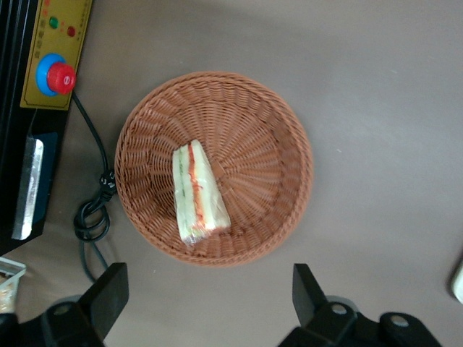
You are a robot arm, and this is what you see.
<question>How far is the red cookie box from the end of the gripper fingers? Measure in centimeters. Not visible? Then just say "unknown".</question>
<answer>unknown</answer>
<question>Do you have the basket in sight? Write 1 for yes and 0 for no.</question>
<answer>1</answer>
